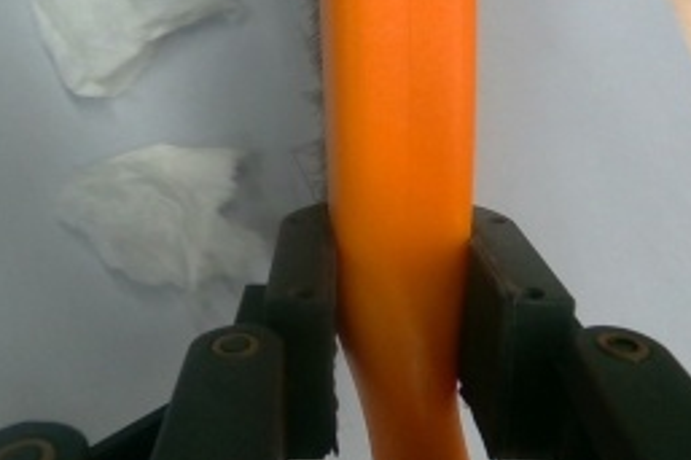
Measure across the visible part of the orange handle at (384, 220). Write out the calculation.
Physical size ~ 2.1 cm
Edges: (334, 221), (468, 219)
Size in the image = sqrt((468 - 334)**2 + (221 - 219)**2) = 134 px
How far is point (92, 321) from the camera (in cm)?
14.8
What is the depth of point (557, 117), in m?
0.182
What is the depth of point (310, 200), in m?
0.162
